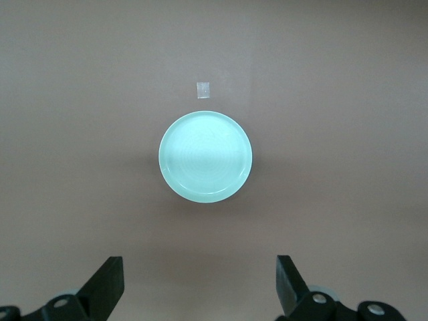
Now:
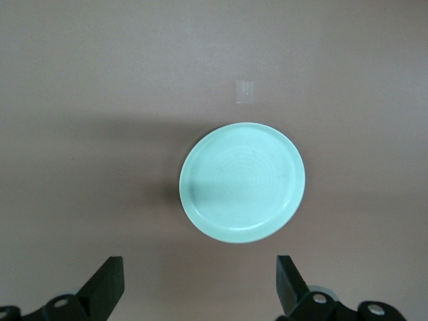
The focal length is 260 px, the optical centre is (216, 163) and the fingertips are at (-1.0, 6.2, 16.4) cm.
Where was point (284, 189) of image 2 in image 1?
[239, 161]
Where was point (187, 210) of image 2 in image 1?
[166, 178]
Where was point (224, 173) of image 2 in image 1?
[192, 150]
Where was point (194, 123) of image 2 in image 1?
[169, 114]
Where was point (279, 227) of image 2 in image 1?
[236, 190]
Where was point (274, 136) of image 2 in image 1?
[227, 121]
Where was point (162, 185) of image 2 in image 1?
[147, 159]
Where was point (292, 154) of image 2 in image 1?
[241, 134]
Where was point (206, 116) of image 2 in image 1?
[178, 108]
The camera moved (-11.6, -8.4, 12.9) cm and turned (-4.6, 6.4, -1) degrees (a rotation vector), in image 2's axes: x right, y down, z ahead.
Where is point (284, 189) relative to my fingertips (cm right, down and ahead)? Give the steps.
In image 1: (239, 161)
Lens distortion: small
Without the rotation = (239, 161) rotated by (4.6, -6.4, 1) degrees = (210, 140)
Parallax in x = 210 - 284 = -74 px
Pixels from centre = 210 - 216 = -6 px
Depth = (focal length * move right - pixels from centre * move ahead) / parallax = (260 * (-11.6) - (-6) * 12.9) / (-74) = (-3016 - (-77.4)) / (-74) = -2938.6 / (-74) = 39.7 cm
Right of the camera = (x - centre x) * depth / focal length = (284 - 216) * 39.7 / 260 = 10.4 cm
Down from the camera = (y - centre y) * depth / focal length = (189 - 163) * 39.7 / 260 = 4.0 cm
From the fingertips = (right, down, depth) - fingertips = (10.4, 4.0, 39.7) - (-1.0, 6.2, 16.4) = (11.4, -2.2, 23.3) cm
Between the fingers? no
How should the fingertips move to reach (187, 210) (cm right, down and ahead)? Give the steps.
In image 1: (166, 178)
Lens distortion: small
Without the rotation = (166, 178) rotated by (4.6, -6.4, 1) degrees = (135, 156)
Parallax in y = 156 - 210 = -54 px
Pixels from centre = 156 - 163 = -7 px
Depth = (focal length * move down - pixels from centre * move ahead) / parallax = (260 * (-8.4) - (-7) * 12.9) / (-54) = (-2184 - (-90.3)) / (-54) = -2093.7 / (-54) = 38.8 cm
Right of the camera = (x - centre x) * depth / focal length = (187 - 216) * 38.8 / 260 = -4.3 cm
Down from the camera = (y - centre y) * depth / focal length = (210 - 163) * 38.8 / 260 = 7.0 cm
From the fingertips = (right, down, depth) - fingertips = (-4.3, 7.0, 38.8) - (-1.0, 6.2, 16.4) = (-3.3, 0.8, 22.4) cm
Between the fingers? no
